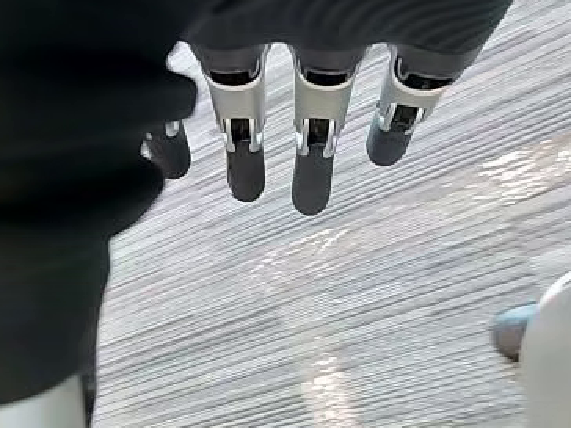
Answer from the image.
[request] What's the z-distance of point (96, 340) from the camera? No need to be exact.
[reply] 7 cm
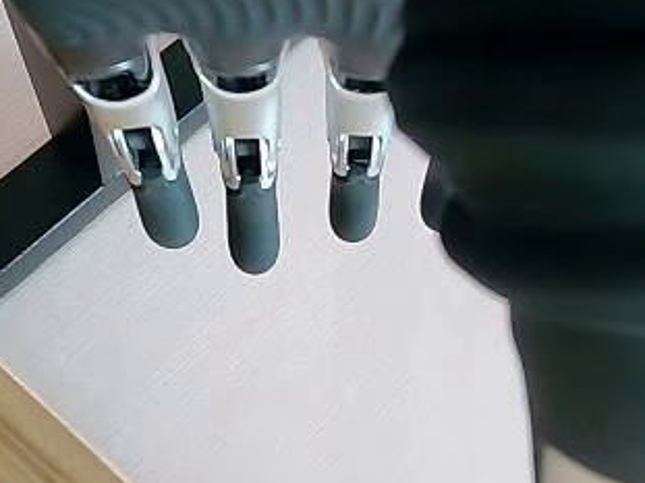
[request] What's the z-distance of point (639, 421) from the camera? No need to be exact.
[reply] 5 cm
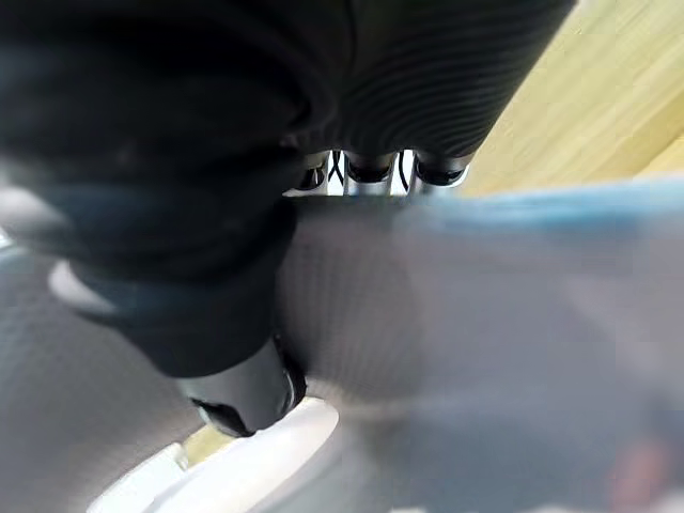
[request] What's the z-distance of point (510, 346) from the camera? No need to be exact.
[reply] 9 cm
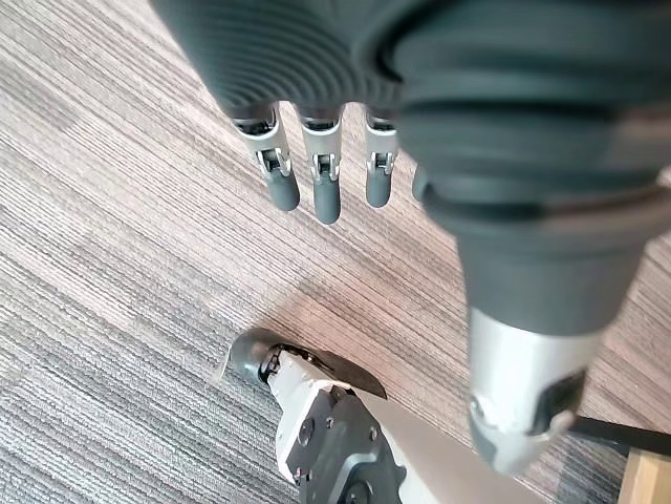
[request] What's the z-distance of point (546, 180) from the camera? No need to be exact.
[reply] 5 cm
